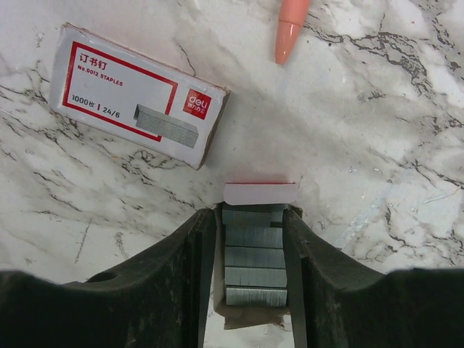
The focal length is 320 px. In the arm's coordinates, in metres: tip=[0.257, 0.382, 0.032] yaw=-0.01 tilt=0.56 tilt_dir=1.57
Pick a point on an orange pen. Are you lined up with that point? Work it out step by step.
Orange pen: pixel (285, 45)
Spot straight below the gripper: (248, 208)
Error right in the image ~ 0.017 m
Error up in the image ~ 0.074 m
Image right, in the arm's axes = (cos(yaw), sin(yaw)) = (cos(-0.01), sin(-0.01)) = (1.000, -0.010)
Image up, in the arm's axes = (-sin(yaw), cos(yaw)) = (0.010, 1.000)
Move = error right * image right + error up * image up = 0.017 * (1.000, -0.010) + 0.074 * (0.010, 1.000) = (0.018, 0.074) m
Target = tip + move = (0.257, 0.382) + (0.018, 0.074) = (0.275, 0.456) m
Distance to move = sqrt(0.018**2 + 0.074**2) = 0.076 m
Lined up (within 0.02 m)? 0.076 >= 0.02, so no
